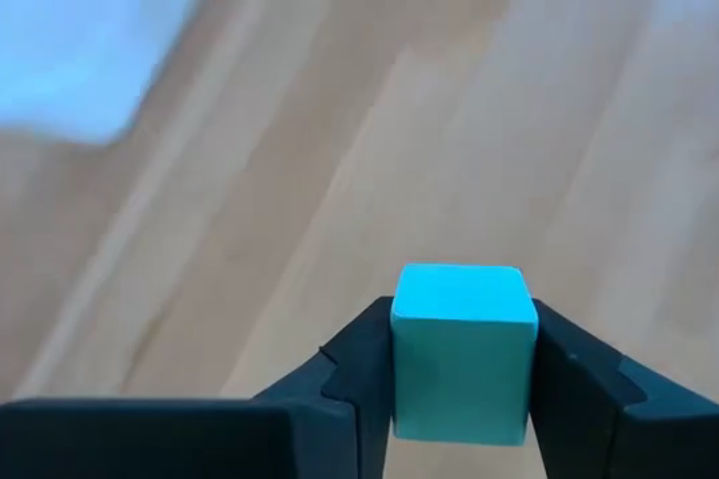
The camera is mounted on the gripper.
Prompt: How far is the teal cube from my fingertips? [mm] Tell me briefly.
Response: Around 21 millimetres to the teal cube.

